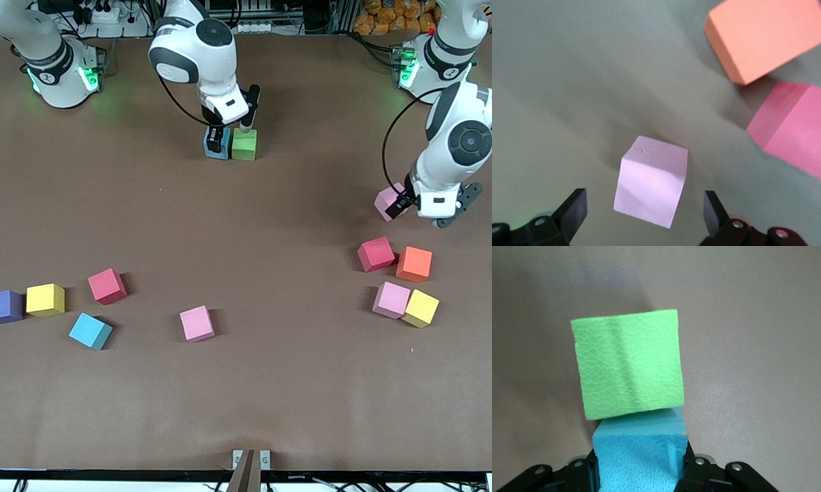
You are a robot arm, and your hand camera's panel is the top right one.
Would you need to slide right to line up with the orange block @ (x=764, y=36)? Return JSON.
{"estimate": true}
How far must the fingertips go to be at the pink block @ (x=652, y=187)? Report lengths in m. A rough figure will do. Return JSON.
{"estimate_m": 0.02}
